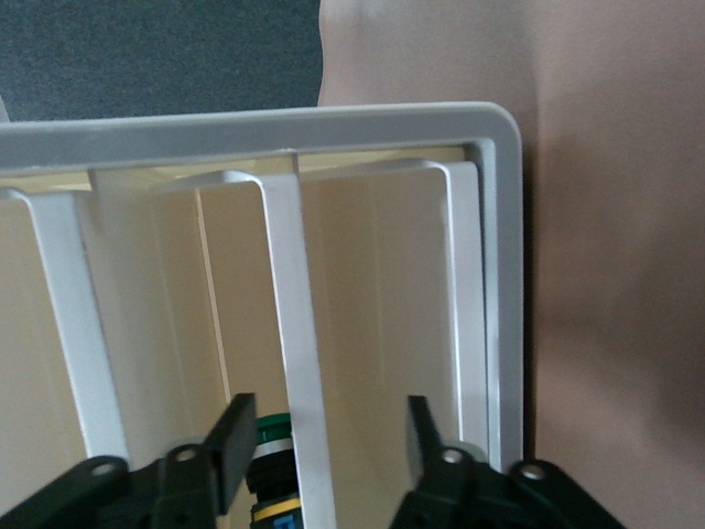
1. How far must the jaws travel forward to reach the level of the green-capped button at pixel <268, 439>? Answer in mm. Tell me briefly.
Something like 44 mm.
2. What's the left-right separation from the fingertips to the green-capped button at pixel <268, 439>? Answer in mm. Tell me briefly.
Should be 33 mm left.
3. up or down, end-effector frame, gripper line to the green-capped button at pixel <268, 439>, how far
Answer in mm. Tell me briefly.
A correction of 26 mm down.
